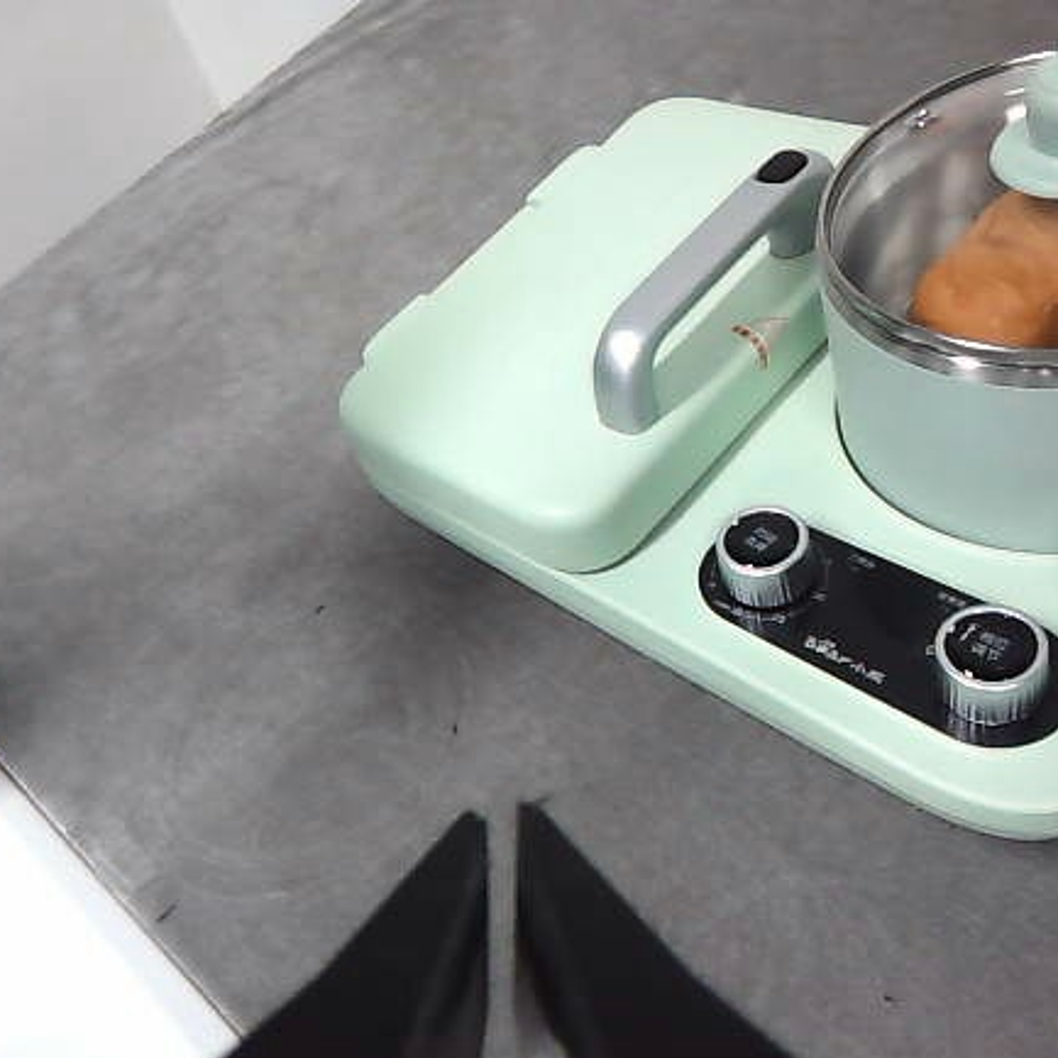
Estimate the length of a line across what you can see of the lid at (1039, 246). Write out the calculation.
Real size ≈ 9.9 cm
Opposite edges: (1039, 54), (1039, 384)
Apparent size = 384 − 54 = 330 px
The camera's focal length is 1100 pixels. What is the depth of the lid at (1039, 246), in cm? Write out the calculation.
Distance = focal length × real size ÷ apparent size = 1100 × 9.9 ÷ 330 = 33.0 cm
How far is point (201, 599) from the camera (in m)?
0.581
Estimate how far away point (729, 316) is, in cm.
43.5
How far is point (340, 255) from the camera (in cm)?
74.3
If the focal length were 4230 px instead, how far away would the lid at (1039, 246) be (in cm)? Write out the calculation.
Distance = focal length × real size ÷ apparent size = 4230 × 9.9 ÷ 330 = 126.9 cm
